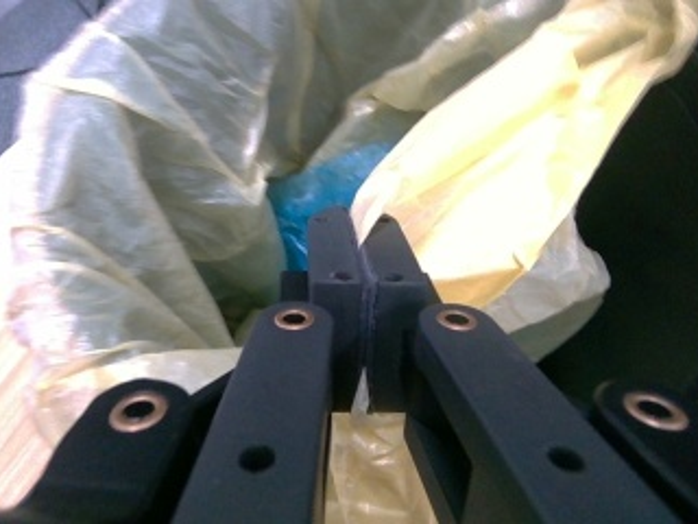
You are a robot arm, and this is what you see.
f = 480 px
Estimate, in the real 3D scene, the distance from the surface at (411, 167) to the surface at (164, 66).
Just about 4.7 inches.
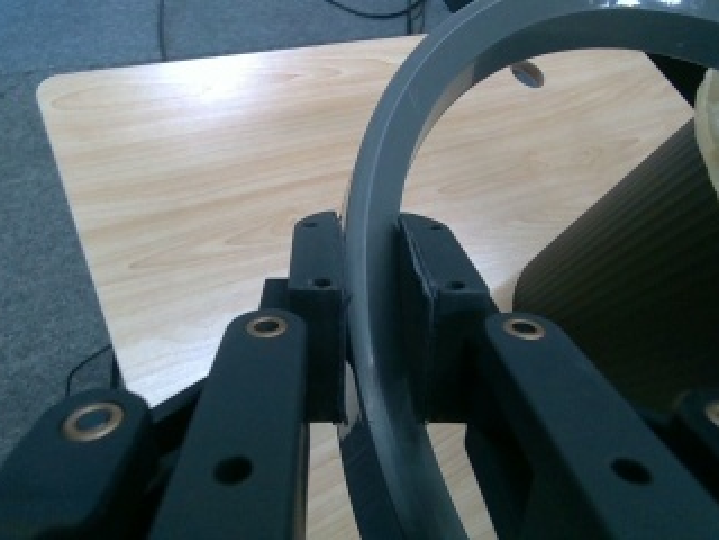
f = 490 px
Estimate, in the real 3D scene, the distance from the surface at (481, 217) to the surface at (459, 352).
Just about 16.9 inches.
